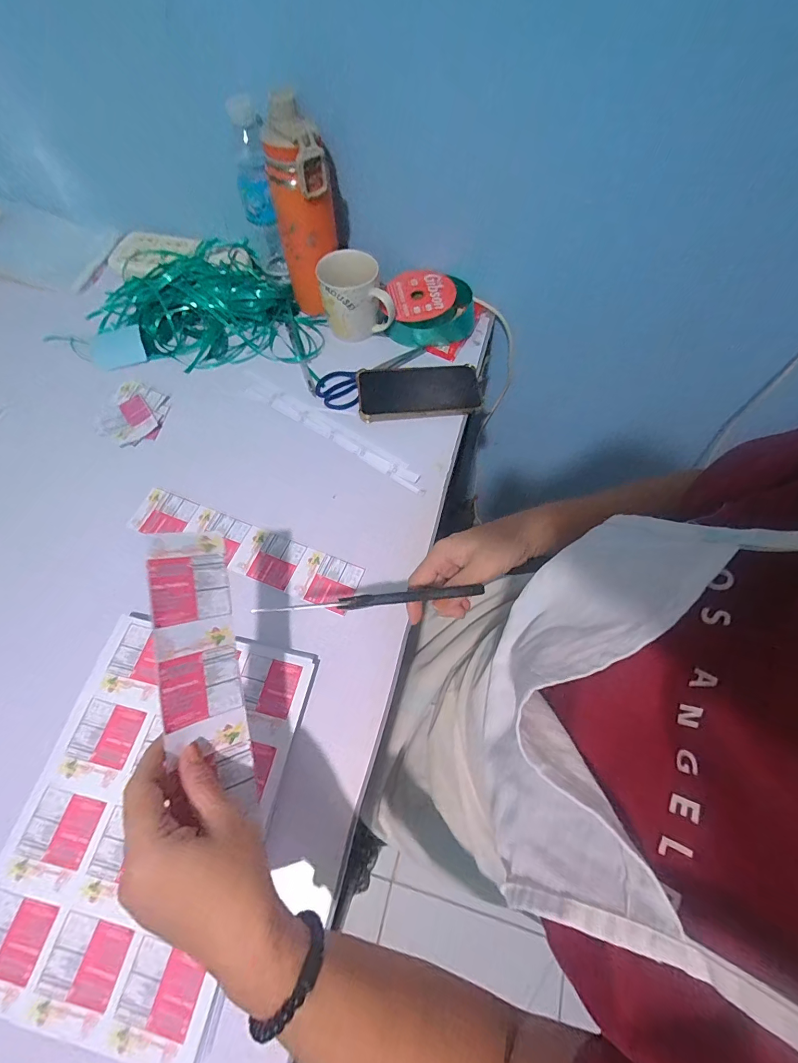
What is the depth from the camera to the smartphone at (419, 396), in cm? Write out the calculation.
Opposite edges: (358, 397), (481, 388)
Physical span across the view: about 16.8 cm
Span in the image = sqrt((481 - 358)^2 + (397 - 388)^2) = 123 px
Focal length: about 400 px
Distance from the camera = focal length * physical span / span in the image = 400 * 16.8 / 123 = 54.6 cm
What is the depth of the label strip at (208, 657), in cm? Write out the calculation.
Opposite edges: (210, 537), (248, 812)
Physical span across the view: about 20.8 cm
Span in the image = sqrt((248 - 210)^2 + (812 - 537)^2) = 278 px
Distance from the camera = focal length * physical span / span in the image = 400 * 20.8 / 278 = 29.9 cm
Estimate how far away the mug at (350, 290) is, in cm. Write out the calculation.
Opposite edges: (336, 250), (369, 337)
Physical span across the view: about 13.3 cm
Span in the image = sqrt((369 - 336)^2 + (337 - 250)^2) = 93 px
Distance from the camera = focal length * physical span / span in the image = 400 * 13.3 / 93 = 57.2 cm
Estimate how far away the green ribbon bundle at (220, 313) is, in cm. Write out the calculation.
Opposite edges: (91, 346), (320, 328)
Physical span across the view: about 34.7 cm
Span in the image = sqrt((320 - 91)^2 + (346 - 328)^2) = 230 px
Distance from the camera = focal length * physical span / span in the image = 400 * 34.7 / 230 = 60.3 cm
